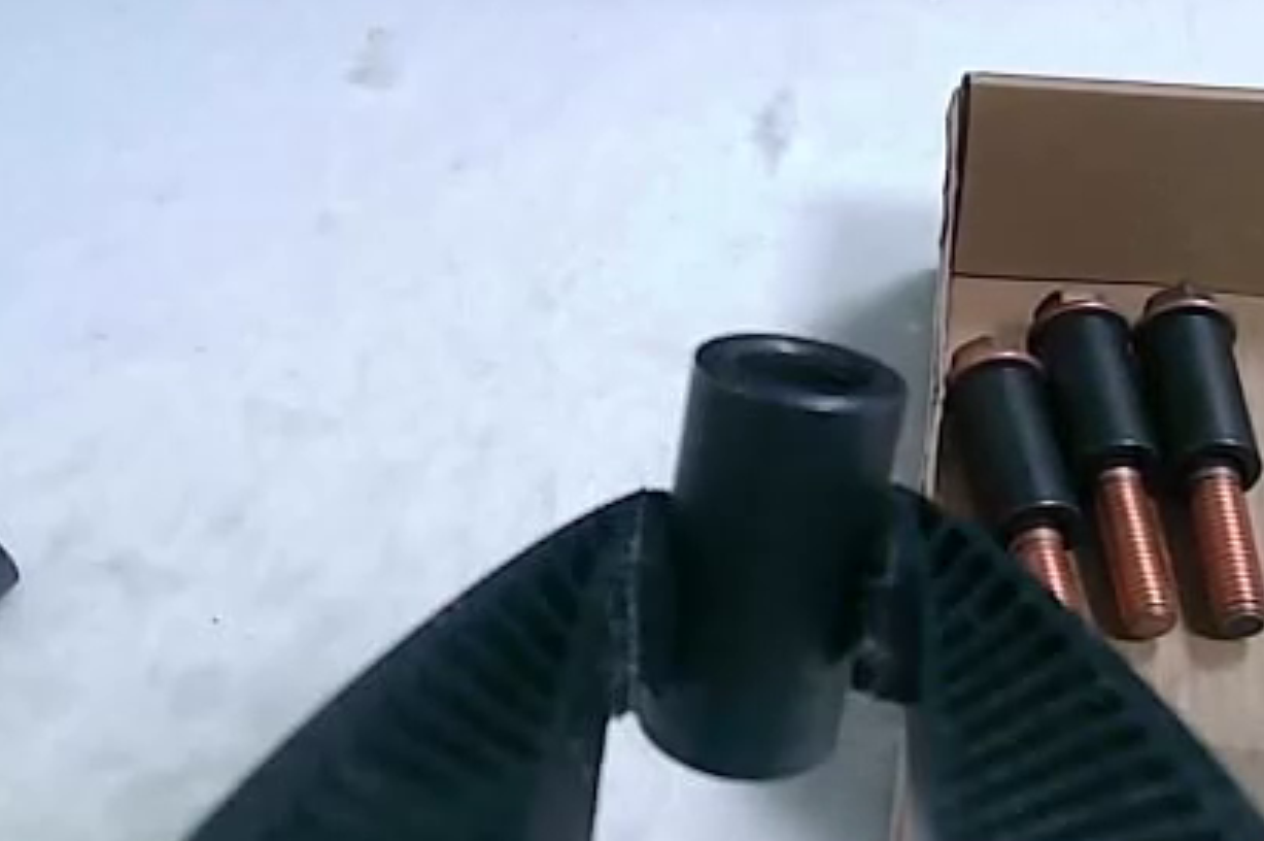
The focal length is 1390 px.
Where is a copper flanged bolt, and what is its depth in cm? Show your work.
Position in the image: (1080, 335)
Endpoints: (1081, 471), (1158, 447)
Size in pixels = √((1158 − 1081)² + (471 − 447)²) = 81 px
True size ≈ 1.4 cm
Distance = focal length × true size ÷ size in pixels = 1390 × 1.4 ÷ 81 = 24.0 cm
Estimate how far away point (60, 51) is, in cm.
37.4
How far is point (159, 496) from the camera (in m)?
0.258
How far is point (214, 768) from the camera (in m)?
0.217
